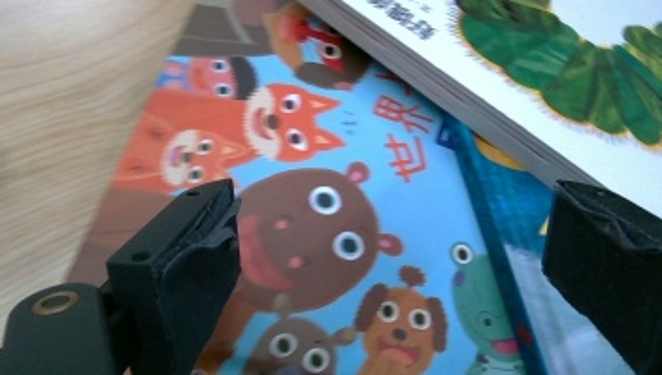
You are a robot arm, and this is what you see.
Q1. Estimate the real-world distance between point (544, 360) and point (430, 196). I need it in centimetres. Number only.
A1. 5.9

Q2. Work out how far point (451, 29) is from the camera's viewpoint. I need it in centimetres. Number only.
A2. 14.1

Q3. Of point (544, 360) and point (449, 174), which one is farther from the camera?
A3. point (449, 174)

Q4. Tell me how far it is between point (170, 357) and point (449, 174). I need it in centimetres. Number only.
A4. 10.6

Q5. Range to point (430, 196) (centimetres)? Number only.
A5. 13.6

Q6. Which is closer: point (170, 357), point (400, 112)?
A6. point (170, 357)

